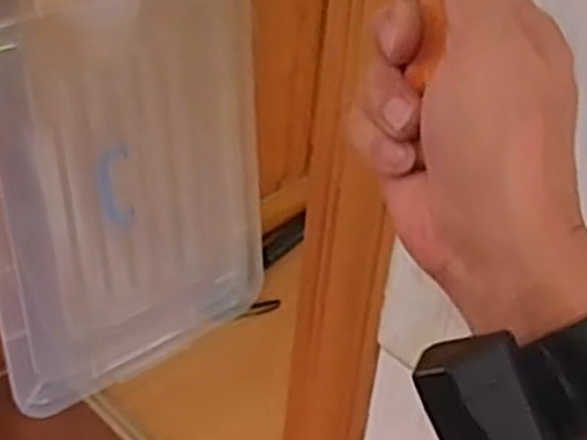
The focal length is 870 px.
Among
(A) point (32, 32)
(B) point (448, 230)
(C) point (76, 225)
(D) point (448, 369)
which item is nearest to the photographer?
(D) point (448, 369)

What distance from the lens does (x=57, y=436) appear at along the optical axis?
1.433 m

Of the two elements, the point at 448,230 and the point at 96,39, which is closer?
the point at 448,230

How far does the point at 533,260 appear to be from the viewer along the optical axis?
0.998ft

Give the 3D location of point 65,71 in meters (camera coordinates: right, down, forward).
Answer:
(-0.339, -0.220, 1.271)

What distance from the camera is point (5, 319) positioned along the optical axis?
1.361 m

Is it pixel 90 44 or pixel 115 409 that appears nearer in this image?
pixel 90 44

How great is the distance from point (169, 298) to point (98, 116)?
391 mm

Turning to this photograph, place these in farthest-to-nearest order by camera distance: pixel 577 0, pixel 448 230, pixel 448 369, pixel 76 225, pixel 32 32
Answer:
1. pixel 76 225
2. pixel 32 32
3. pixel 577 0
4. pixel 448 230
5. pixel 448 369

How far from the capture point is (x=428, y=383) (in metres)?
0.291

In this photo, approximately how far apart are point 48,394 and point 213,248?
15.64 inches

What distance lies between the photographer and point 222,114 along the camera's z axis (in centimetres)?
156.2

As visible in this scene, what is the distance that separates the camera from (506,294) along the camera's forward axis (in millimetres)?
311

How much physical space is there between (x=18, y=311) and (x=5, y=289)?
0.052m

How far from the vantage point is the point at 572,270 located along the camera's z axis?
30.3 cm

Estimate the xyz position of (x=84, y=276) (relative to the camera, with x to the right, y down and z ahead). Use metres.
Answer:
(-0.352, 0.096, 1.446)

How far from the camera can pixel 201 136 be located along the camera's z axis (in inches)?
60.88

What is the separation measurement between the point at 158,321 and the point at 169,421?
0.662ft

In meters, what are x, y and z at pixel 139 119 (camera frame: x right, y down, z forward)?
(-0.253, -0.166, 1.418)

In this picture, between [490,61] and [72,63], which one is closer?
[490,61]

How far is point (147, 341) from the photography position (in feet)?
5.172

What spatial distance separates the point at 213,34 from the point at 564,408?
1.253m

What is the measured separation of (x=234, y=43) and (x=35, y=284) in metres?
0.535
